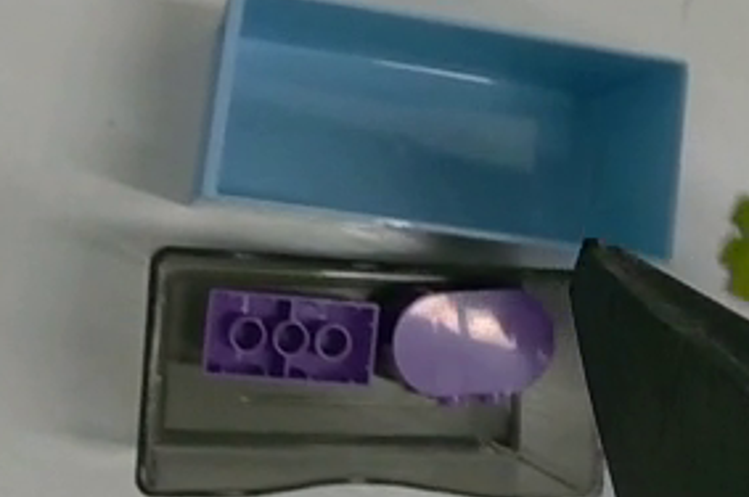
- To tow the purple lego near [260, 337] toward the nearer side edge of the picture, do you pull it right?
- no
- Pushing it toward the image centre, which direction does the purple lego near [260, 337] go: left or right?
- right
